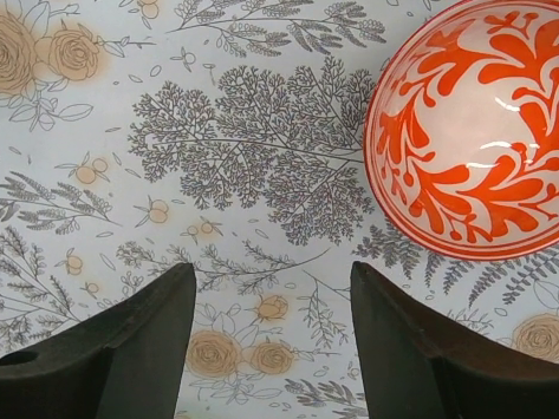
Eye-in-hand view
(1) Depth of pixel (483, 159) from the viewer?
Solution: Close to 23.7 centimetres.
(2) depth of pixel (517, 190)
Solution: Depth: 23.1 centimetres.
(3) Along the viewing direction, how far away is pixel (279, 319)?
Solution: About 29.9 centimetres from the camera.
